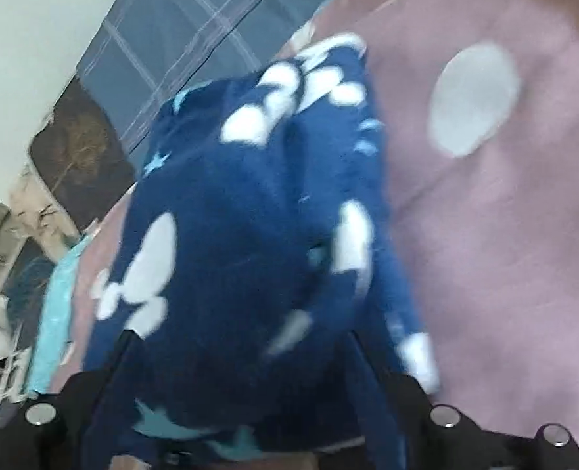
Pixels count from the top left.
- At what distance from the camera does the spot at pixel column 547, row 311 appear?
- It's roughly 12.1 cm from the lens.
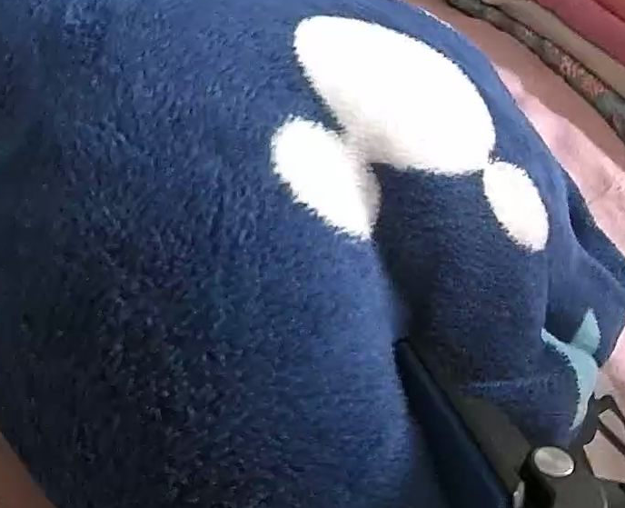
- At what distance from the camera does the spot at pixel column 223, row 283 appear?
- It's roughly 9.2 cm from the lens.
